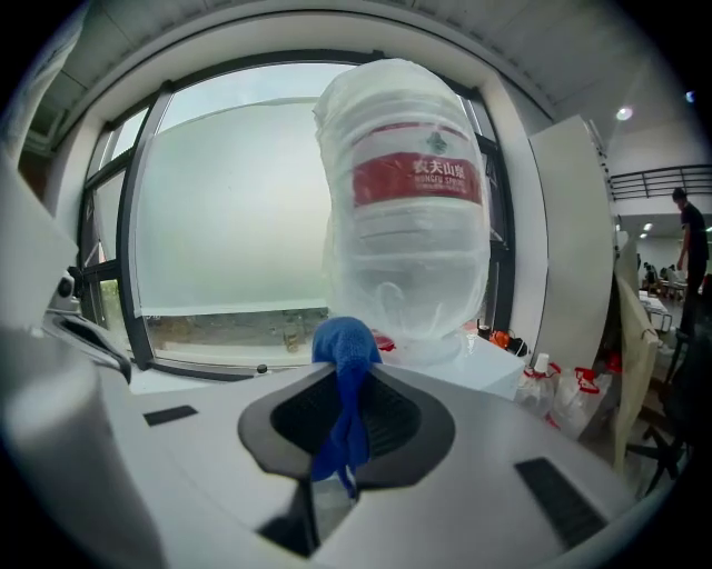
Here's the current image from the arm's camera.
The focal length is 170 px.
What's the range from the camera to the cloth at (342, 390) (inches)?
3.6 inches or so.
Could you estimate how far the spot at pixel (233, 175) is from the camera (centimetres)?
I'd estimate 69.2 centimetres.
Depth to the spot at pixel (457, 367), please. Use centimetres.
Its depth is about 20.8 centimetres.
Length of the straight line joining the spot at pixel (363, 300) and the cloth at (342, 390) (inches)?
About 5.1 inches, straight-line.
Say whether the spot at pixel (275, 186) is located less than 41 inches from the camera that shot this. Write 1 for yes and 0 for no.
1
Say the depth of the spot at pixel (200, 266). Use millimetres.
Depth: 717 millimetres.
